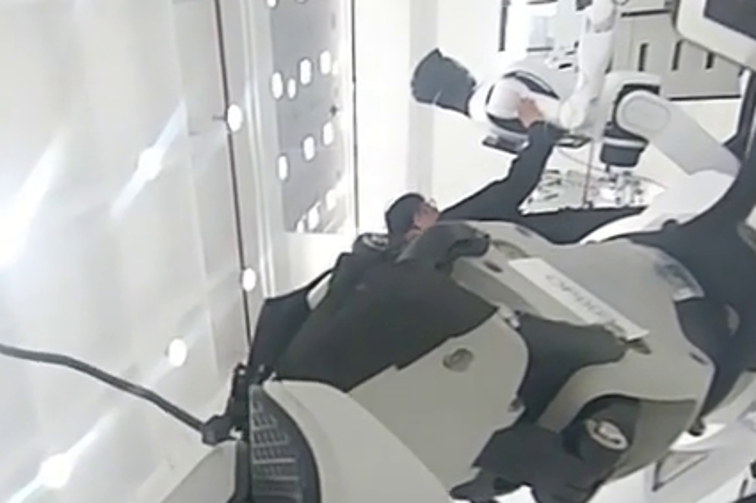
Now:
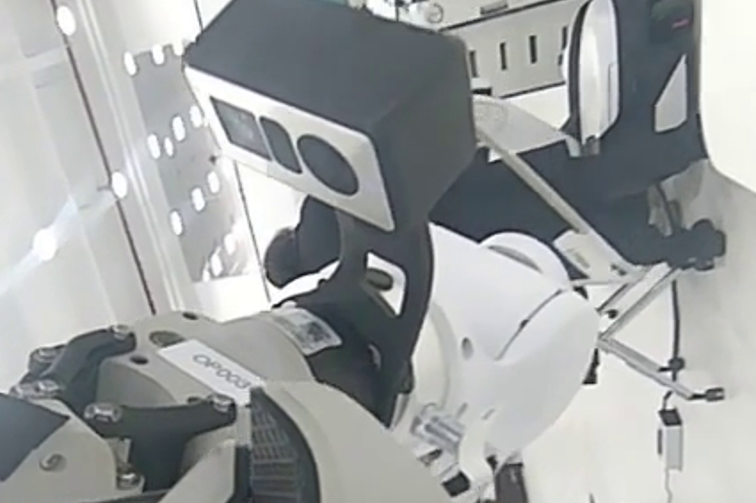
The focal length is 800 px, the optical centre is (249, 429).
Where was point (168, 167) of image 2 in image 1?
[286, 109]
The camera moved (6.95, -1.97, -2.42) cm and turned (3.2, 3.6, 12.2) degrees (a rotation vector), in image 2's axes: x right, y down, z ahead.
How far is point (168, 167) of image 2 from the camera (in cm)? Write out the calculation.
Match in image 1: (286, 109)
Lens distortion: small
With the camera's turn undone = (286, 109) rotated by (-3.2, -3.6, -12.2) degrees = (173, 164)
Parallax in x = 173 - 168 = 5 px, too small to triangulate
Depth: about 694.2 cm
